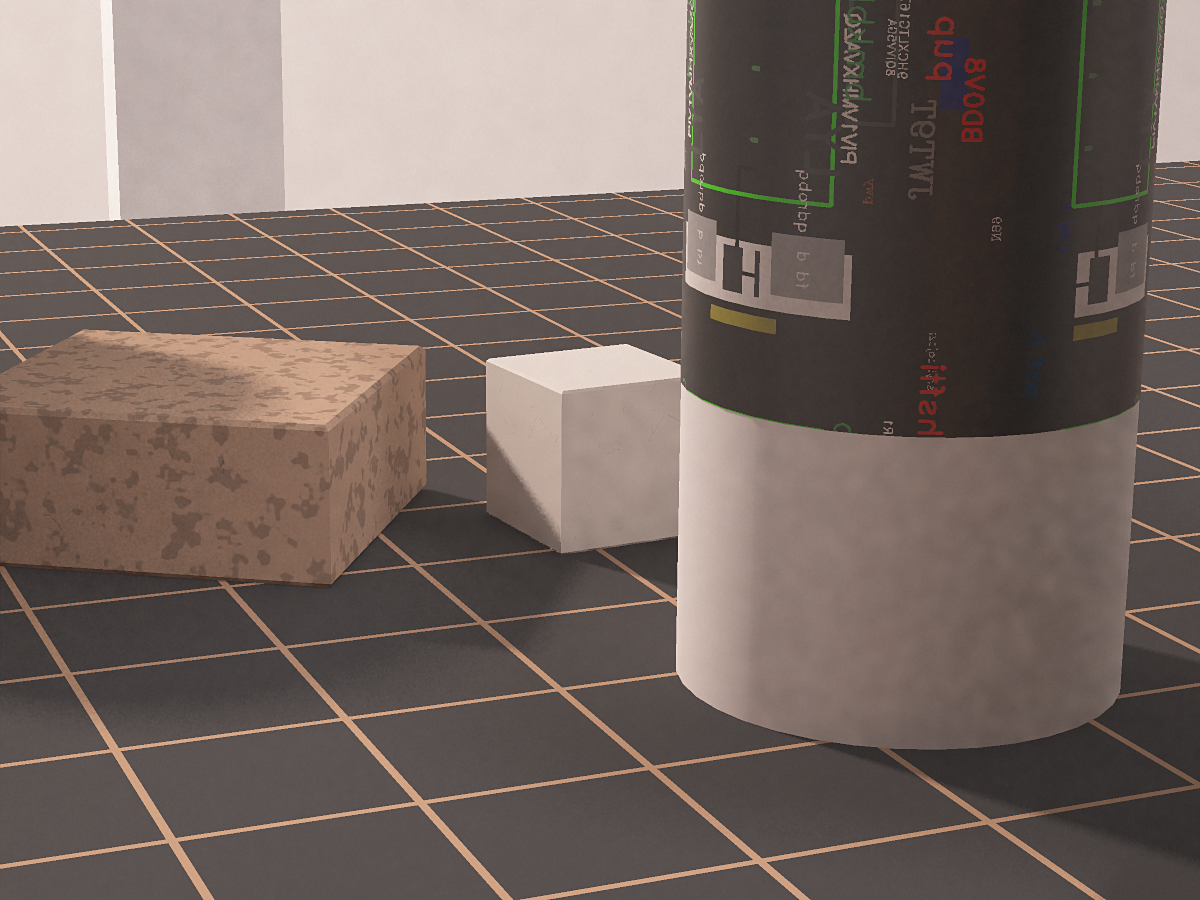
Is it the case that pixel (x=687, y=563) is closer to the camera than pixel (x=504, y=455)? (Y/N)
Y
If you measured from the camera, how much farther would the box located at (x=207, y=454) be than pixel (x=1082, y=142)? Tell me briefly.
The extra depth of the box located at (x=207, y=454) over pixel (x=1082, y=142) is 73 mm.
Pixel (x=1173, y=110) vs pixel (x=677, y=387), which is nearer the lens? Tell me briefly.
Between pixel (x=677, y=387) and pixel (x=1173, y=110), the nearer to the camera turns out to be pixel (x=677, y=387).
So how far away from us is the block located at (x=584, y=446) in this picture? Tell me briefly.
The block located at (x=584, y=446) appears at a camera distance of 382 mm.
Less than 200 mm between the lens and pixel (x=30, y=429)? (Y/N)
N
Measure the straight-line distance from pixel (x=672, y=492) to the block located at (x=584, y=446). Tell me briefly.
The vector from pixel (x=672, y=492) to the block located at (x=584, y=446) has a length of 18 mm.
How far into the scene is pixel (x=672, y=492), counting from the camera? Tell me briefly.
From the viewpoint of this photo, pixel (x=672, y=492) is 392 mm away.
